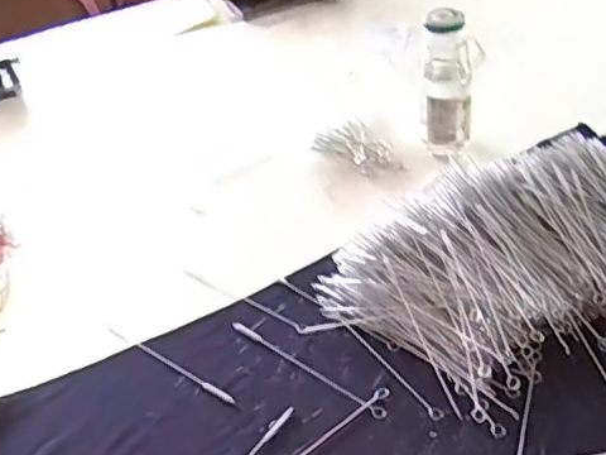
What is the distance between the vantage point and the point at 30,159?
0.924 metres

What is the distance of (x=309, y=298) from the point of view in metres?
0.677

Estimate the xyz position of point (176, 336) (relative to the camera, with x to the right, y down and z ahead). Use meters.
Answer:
(-0.112, 0.098, 0.667)

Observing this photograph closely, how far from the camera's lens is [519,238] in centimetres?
63.4

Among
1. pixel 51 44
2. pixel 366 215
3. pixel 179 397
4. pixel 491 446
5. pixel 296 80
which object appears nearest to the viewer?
pixel 491 446

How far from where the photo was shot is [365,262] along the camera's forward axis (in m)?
0.662

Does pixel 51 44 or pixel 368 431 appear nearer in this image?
pixel 368 431

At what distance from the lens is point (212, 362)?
0.638 meters

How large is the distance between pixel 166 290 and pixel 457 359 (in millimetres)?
292

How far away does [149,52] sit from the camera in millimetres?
1084

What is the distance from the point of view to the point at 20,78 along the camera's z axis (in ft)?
3.446

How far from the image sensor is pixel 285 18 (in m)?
1.128

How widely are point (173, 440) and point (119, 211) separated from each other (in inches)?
11.66

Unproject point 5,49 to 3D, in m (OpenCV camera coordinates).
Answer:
(-0.407, -0.245, 1.055)

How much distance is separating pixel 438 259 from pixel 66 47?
69.7 centimetres

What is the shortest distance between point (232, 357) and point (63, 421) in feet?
0.470

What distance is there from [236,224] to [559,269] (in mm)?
336

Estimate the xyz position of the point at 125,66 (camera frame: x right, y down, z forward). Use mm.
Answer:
(-248, -227, 1064)

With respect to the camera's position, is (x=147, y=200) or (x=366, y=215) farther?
(x=147, y=200)

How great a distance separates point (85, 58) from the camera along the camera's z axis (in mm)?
1082

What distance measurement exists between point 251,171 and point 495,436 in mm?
414

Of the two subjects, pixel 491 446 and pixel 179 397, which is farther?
pixel 179 397

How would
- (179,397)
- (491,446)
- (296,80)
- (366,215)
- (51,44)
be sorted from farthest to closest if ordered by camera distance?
(51,44), (296,80), (366,215), (179,397), (491,446)
